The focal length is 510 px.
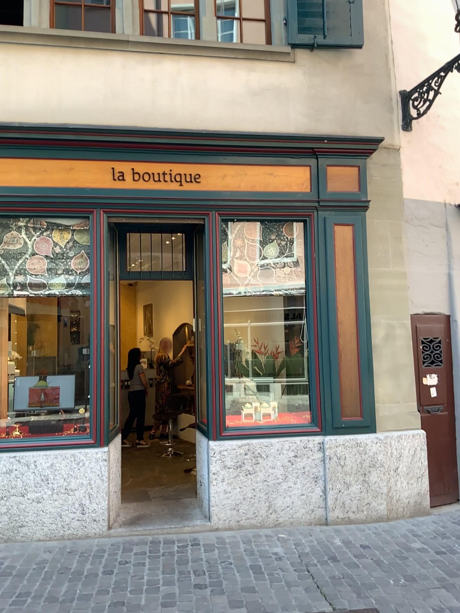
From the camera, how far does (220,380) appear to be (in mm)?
4695

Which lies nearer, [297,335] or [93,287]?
[93,287]

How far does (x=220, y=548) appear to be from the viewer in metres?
4.07

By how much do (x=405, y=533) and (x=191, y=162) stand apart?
3.76 m

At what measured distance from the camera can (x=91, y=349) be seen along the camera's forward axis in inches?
177

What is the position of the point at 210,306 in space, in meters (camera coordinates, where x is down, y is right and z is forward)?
(0.02, -0.19, 4.71)

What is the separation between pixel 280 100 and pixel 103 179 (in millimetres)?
1889

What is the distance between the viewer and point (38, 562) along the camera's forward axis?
3.81 m

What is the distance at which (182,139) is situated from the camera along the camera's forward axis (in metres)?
4.66

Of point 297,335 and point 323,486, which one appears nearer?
point 323,486

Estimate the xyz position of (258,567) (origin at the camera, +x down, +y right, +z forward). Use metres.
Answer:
(1.91, 0.20, 3.72)

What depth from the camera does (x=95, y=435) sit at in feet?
14.6

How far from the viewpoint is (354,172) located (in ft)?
16.3

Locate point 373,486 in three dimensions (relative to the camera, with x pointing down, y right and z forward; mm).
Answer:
(1674, 1318, 4723)

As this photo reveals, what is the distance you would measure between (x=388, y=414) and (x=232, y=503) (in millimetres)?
1679

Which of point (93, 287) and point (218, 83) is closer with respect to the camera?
point (93, 287)

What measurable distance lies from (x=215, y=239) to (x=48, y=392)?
210 cm

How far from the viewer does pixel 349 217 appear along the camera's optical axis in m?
4.92

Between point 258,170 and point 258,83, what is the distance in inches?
35.4

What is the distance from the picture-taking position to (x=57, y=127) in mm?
4516

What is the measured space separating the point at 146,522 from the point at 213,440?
3.01 ft
